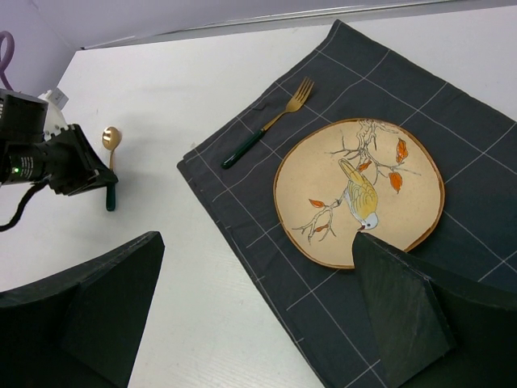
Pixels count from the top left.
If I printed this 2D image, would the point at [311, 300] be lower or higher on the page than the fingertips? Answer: lower
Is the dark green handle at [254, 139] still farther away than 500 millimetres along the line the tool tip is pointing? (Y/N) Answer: N
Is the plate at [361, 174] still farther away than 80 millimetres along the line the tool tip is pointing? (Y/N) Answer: Y
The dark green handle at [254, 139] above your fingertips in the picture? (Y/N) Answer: Y
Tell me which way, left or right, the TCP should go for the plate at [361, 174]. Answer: right
